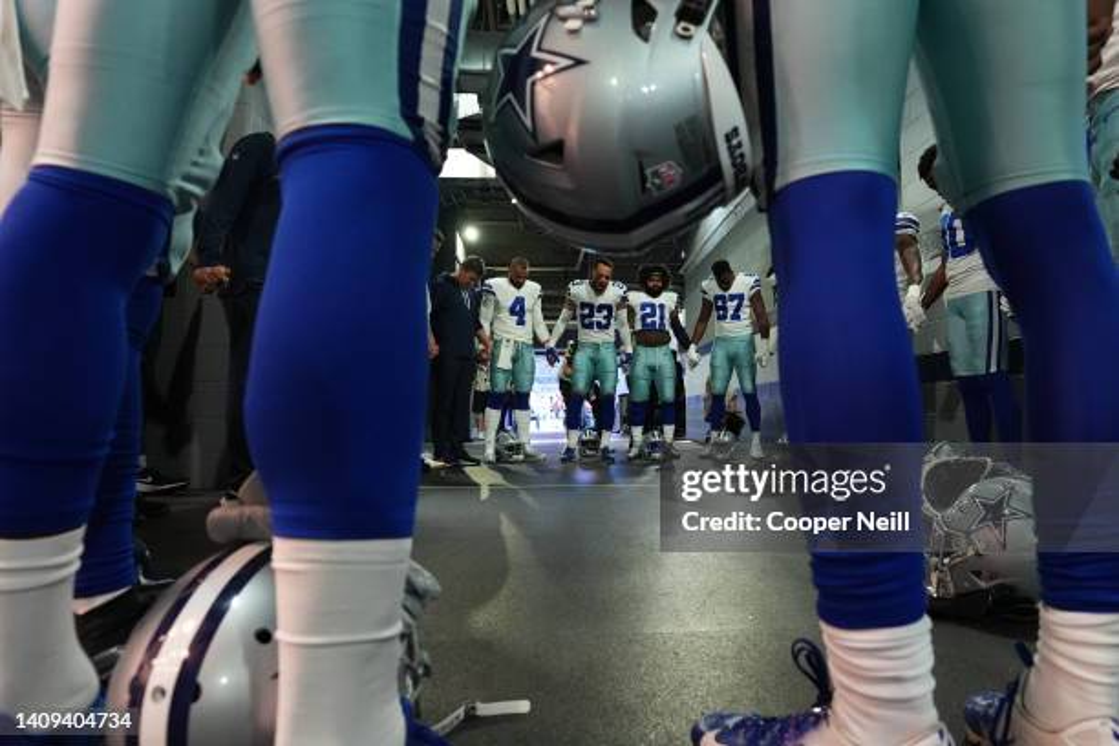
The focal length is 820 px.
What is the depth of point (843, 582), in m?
1.281
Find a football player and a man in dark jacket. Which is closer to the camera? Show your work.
Football player: at (973, 328), depth ≈ 445.9 cm
Man in dark jacket: at (238, 267), depth ≈ 389.5 cm
Compare the depths: 389.5 < 445.9
Closer to the camera: man in dark jacket
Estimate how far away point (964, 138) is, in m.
1.503
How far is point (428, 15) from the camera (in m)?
1.239
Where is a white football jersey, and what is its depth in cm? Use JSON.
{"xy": [962, 258], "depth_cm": 459.5}
